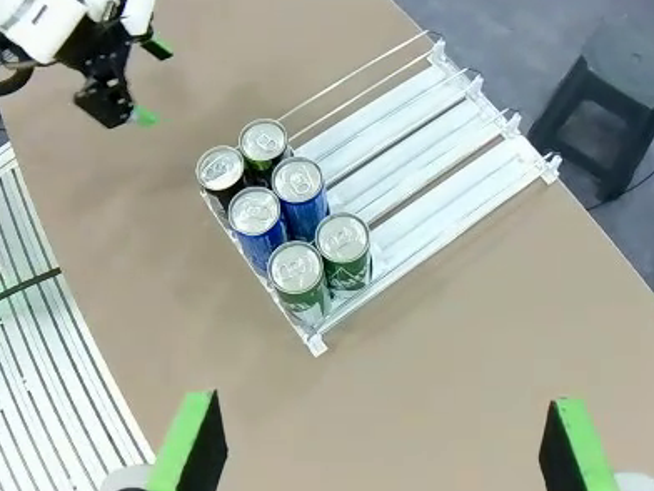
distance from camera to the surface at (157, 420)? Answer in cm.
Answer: Around 65.5 cm
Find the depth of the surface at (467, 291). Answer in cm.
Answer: Around 68.1 cm
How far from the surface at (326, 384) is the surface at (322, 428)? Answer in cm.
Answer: Around 4.9 cm
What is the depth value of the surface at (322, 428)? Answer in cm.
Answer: Around 63.9 cm
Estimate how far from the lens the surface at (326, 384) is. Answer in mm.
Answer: Around 656 mm
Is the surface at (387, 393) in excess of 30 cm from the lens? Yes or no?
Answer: Yes
